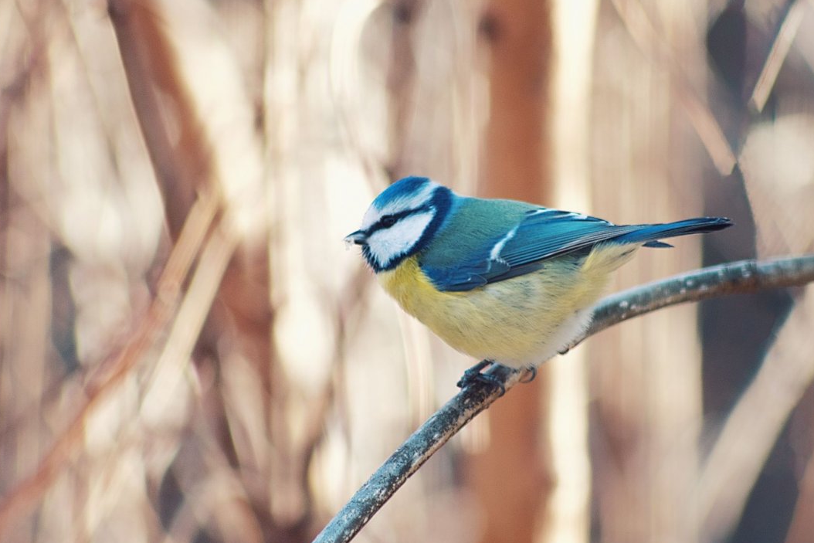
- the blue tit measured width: 0.052 meters.
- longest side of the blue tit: 0.112 meters.
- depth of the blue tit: 0.374 meters.
